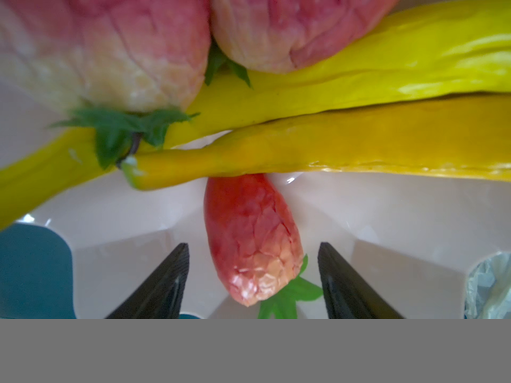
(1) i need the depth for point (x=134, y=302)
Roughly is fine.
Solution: Somewhere near 0.06 meters.
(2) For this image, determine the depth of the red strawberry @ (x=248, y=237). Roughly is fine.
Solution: Approximately 0.08 meters.
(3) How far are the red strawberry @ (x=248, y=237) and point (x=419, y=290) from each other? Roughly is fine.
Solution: About 0.10 meters, straight-line.
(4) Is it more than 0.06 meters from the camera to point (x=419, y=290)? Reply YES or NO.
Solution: YES
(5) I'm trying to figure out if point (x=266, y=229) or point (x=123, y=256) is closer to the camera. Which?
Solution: That's point (x=266, y=229).
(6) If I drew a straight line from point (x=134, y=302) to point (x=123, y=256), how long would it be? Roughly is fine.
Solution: Roughly 0.06 meters in a straight line.
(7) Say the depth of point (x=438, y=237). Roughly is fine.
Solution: Around 0.09 meters.
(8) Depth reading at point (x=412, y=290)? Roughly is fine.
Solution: Around 0.09 meters.
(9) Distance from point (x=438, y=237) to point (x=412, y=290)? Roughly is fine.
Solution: ~0.03 meters
